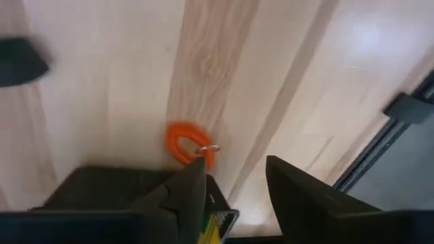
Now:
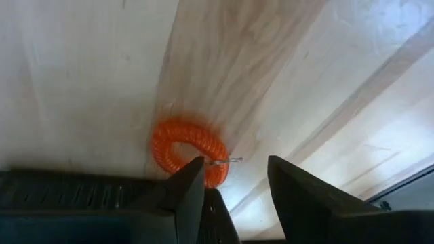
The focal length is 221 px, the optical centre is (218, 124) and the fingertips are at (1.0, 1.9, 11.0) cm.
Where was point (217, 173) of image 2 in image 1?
[207, 157]
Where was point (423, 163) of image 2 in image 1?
[356, 146]
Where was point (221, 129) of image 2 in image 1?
[205, 128]
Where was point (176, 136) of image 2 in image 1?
[179, 133]
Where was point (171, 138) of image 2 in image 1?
[176, 135]
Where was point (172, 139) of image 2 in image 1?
[177, 136]
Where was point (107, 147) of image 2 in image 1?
[139, 146]
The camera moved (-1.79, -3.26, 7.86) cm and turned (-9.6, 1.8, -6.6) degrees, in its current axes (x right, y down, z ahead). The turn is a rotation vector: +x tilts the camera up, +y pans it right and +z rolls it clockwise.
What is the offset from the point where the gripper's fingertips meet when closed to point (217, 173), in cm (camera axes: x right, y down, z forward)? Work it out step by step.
Same point in image 1: (207, 157)
Lens distortion: small
Without the rotation = (207, 157) rotated by (9.6, -1.8, 6.6) degrees = (199, 118)
Disparity in y = 118 − 173 = -55 px
Pixels from centre = 118 − 124 = -6 px
Depth = (focal length × move down − pixels from centre × move ahead) / disparity = (221 × (-3.26) − (-6) × 7.86) / (-55) = (-720.46 − (-47.16)) / (-55) = -673.3 / (-55) = 12.2 cm
Right of the camera = (x − centre x) × depth / focal length = (217 − 218) × 12.2 / 221 = -0.1 cm
Down from the camera = (y − centre y) × depth / focal length = (173 − 124) × 12.2 / 221 = 2.7 cm
Offset = (right, down, depth) − fingertips = (-0.1, 2.7, 12.2) − (1.0, 1.9, 11.0) = (-1.1, 0.8, 1.2) cm
Would closing now pinch that exact spot? maybe
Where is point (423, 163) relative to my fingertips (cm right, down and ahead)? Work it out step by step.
Same point in image 1: (356, 146)
Lens distortion: small
Without the rotation = (356, 146) rotated by (9.6, -1.8, 6.6) degrees = (344, 124)
Disparity in x = 344 − 423 = -79 px
Pixels from centre = 344 − 218 = 126 px
Depth = (focal length × move right − pixels from centre × move ahead) / disparity = (221 × (-1.79) − 126 × 7.86) / (-79) = (-395.59 − 990.36) / (-79) = -1385.95 / (-79) = 17.5 cm
Right of the camera ≈ 16.5 cm
Down from the camera ≈ 3.1 cm
Offset = (right, down, depth) − fingertips = (16.5, 3.1, 17.5) − (1.0, 1.9, 11.0) = (15.5, 1.2, 6.5) cm
Would closing now pinch that exact spot? no
